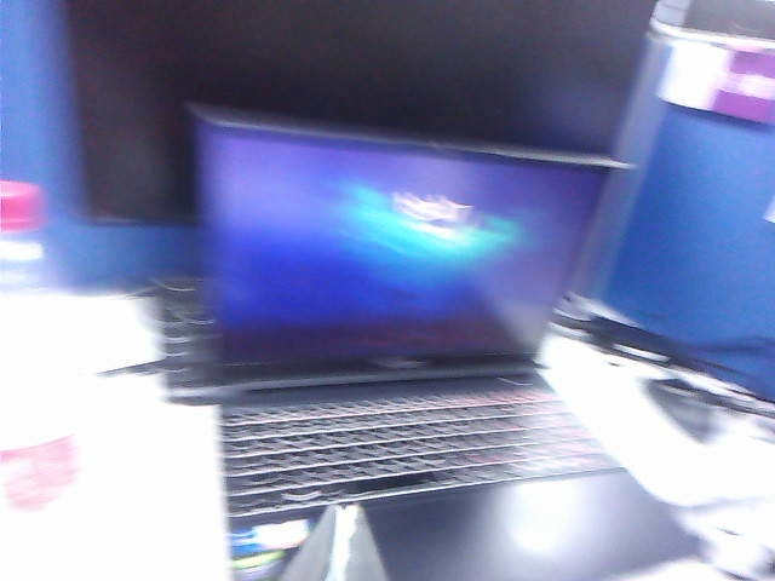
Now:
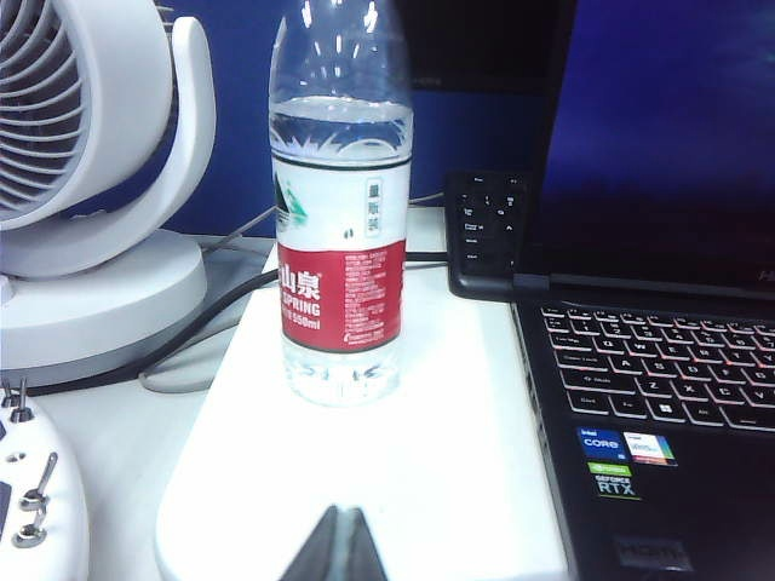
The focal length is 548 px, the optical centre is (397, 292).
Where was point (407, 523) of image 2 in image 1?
out of view
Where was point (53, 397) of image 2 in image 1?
out of view
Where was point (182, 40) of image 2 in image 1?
out of view
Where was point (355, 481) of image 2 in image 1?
out of view
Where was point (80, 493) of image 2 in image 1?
out of view
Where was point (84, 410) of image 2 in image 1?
out of view
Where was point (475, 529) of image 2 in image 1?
out of view
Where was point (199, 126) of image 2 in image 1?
out of view
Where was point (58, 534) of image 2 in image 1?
out of view
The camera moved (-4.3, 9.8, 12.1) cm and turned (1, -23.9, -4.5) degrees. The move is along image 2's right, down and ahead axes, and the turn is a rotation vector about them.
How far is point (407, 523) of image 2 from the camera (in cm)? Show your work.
In image 1: out of view, so can't triangulate
Depth by eye ≈ 21.8 cm
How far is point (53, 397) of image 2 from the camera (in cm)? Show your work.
In image 1: out of view, so can't triangulate
Depth by eye ≈ 35.2 cm
